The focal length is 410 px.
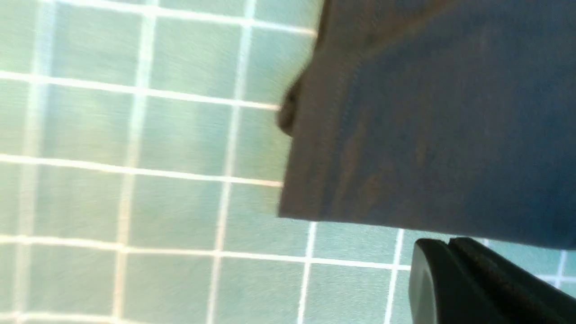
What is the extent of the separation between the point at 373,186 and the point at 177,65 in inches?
4.42

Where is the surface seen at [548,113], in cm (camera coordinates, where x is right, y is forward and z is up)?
(13.1, 20.6, 2.7)

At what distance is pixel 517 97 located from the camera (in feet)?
0.667

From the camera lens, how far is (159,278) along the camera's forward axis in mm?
203

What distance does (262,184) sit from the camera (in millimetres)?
201

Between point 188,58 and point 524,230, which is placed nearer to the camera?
point 188,58

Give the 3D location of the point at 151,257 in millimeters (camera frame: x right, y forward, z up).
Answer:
(-68, 201, -45)

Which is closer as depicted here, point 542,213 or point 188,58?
point 188,58

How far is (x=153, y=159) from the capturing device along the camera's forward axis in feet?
0.639

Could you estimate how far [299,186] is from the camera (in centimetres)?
20.3

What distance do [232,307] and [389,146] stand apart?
11.5 centimetres

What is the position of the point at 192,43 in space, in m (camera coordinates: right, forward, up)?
(-0.045, 0.189, 0.057)

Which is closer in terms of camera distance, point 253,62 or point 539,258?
point 253,62

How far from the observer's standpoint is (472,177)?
0.206m

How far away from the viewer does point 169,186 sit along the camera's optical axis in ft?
0.647

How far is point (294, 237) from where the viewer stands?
0.208 metres

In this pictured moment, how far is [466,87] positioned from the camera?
0.201m

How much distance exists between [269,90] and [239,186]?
4.9 cm

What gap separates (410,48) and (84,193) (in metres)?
0.171

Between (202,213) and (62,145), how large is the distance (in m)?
0.071

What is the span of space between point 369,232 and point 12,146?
17.6cm
